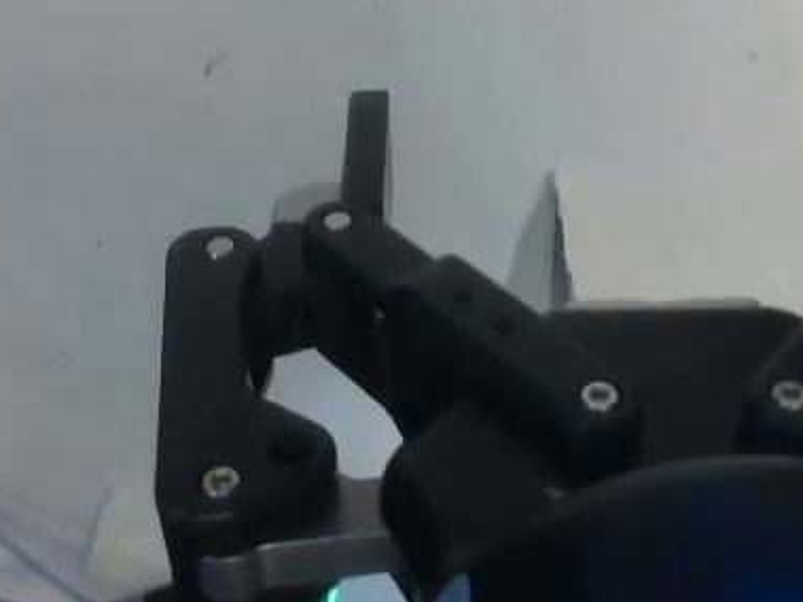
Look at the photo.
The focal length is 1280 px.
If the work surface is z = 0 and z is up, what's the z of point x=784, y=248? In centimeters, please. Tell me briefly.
It's 0.0 centimeters up.
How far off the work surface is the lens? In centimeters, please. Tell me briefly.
It's 45.9 centimeters up.
